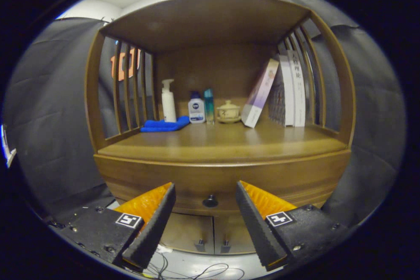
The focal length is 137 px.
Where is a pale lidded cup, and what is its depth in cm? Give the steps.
Pixel: (228, 111)
Edges: (216, 111), (240, 111)
Apparent size = 240 − 216 = 24 px
Physical size ≈ 8.2 cm
Distance from the camera = focal length × physical size / apparent size = 137 × 8.2 / 24 = 46.8 cm
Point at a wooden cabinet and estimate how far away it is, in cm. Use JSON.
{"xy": [223, 175], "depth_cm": 18.9}
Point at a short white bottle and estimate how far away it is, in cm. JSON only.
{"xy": [196, 108], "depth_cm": 50.7}
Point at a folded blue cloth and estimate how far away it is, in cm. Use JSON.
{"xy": [165, 124], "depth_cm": 42.4}
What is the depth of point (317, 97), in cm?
25.9
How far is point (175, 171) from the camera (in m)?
0.201
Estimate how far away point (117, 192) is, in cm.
24.3
